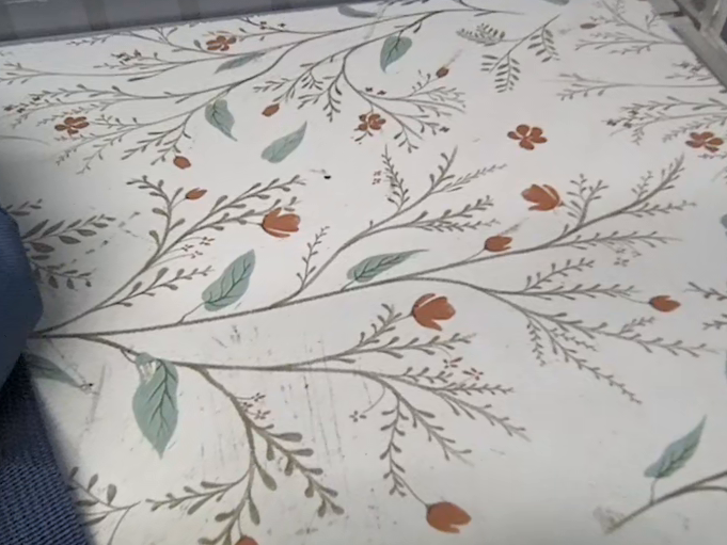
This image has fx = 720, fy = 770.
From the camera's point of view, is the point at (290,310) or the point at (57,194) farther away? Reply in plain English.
Seen from the camera, of the point at (57,194) and the point at (290,310) the further one is the point at (57,194).
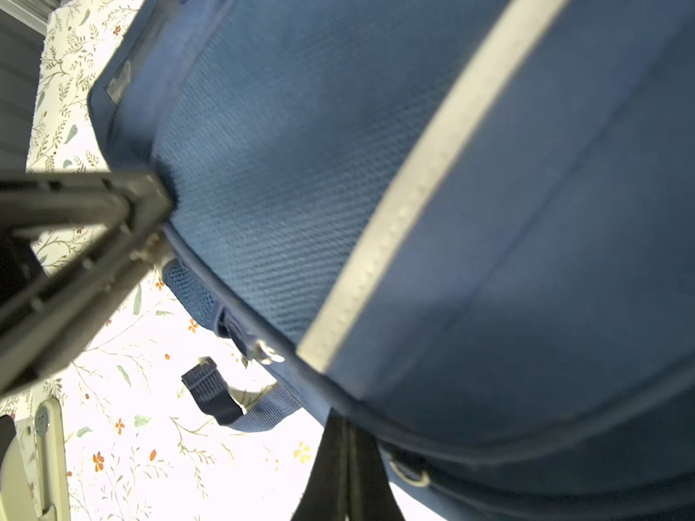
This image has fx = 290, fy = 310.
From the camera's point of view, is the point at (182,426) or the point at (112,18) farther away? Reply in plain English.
Seen from the camera, of the point at (112,18) and the point at (182,426) the further one is the point at (112,18).
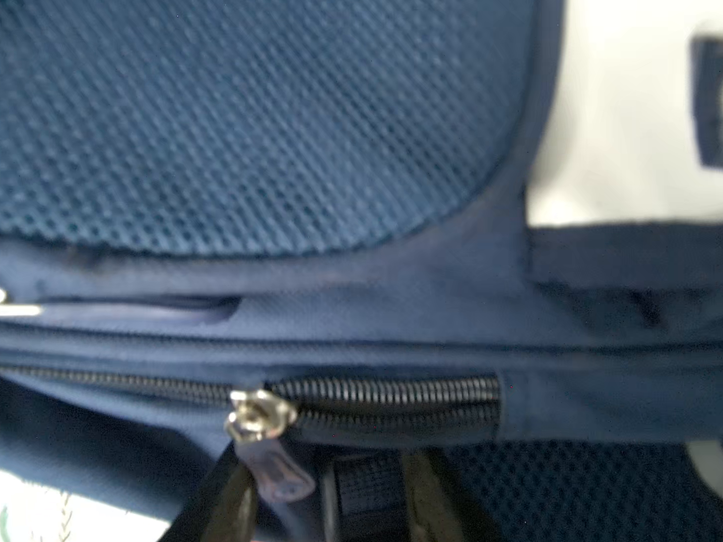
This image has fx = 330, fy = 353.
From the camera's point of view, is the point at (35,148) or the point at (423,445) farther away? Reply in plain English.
Seen from the camera, of the point at (423,445) and the point at (35,148) the further one is the point at (423,445).
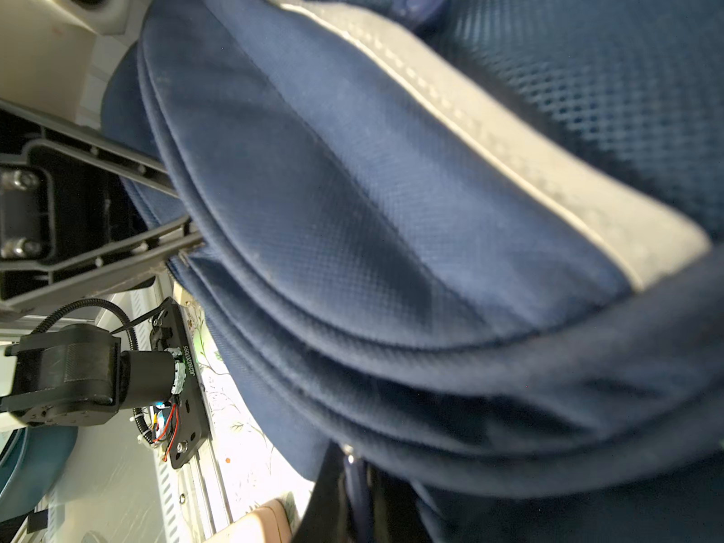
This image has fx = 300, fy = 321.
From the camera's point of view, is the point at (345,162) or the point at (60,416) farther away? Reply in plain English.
Seen from the camera, of the point at (60,416) and the point at (345,162) the further one is the point at (60,416).
